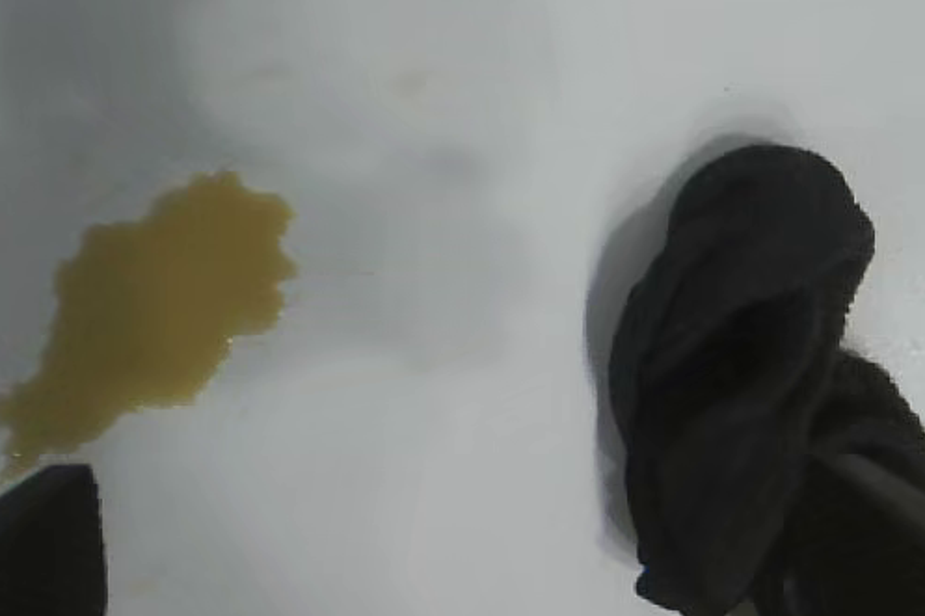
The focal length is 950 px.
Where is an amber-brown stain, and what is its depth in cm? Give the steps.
Position in the image: (159, 291)
Edge pixels: (93, 227), (179, 405)
Apparent span = sqrt((179 - 93)^2 + (405 - 227)^2) = 198 px
Physical span ≈ 5.9 cm
Depth = focal length * physical span / apparent span = 950 * 5.9 / 198 = 28.3 cm
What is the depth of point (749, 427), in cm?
21.9
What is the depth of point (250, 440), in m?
0.278
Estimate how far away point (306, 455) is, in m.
0.275
